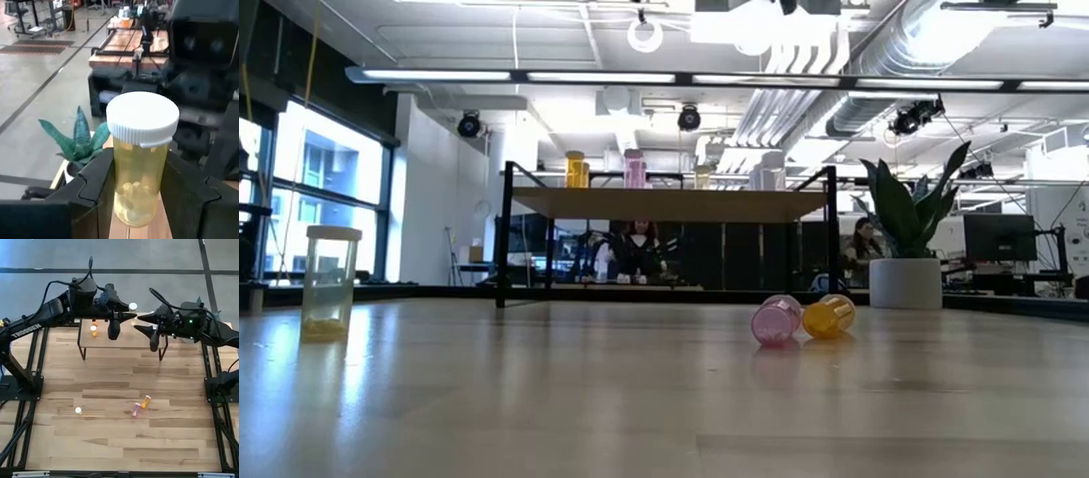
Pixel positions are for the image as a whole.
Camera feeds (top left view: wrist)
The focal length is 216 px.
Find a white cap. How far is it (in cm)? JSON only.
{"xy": [143, 119], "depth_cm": 8.1}
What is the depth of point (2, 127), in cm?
236.5
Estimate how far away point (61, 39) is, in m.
5.28
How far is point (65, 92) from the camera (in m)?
3.03
